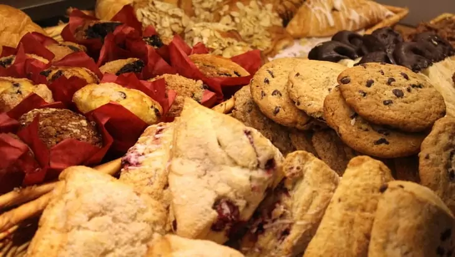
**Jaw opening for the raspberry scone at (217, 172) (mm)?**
approximately 95 mm

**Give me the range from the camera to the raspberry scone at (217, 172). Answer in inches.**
approximately 20.5 in

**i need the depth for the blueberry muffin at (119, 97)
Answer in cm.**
approximately 64.9 cm

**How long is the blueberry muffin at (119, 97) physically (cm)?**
approximately 8.4 cm

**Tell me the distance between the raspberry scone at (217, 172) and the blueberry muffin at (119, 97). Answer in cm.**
approximately 17.2 cm

